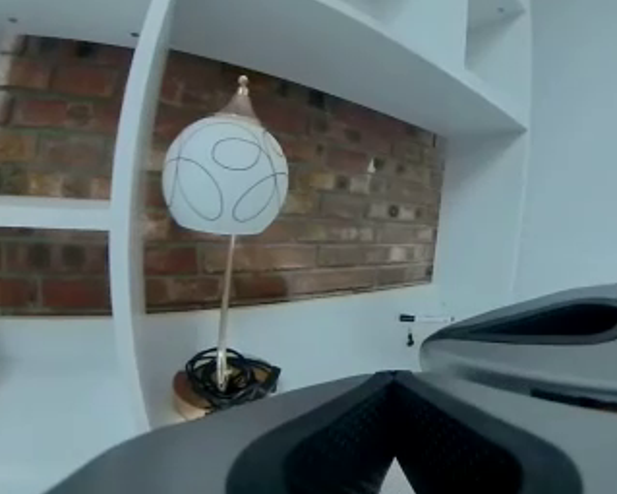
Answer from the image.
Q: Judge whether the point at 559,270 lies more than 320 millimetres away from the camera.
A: yes
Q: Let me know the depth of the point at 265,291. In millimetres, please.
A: Close to 634 millimetres.
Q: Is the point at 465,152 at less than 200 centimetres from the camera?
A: yes
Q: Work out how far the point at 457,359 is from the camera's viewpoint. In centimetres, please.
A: Its depth is about 9.8 centimetres.
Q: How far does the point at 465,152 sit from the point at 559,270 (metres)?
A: Looks like 0.384 metres.
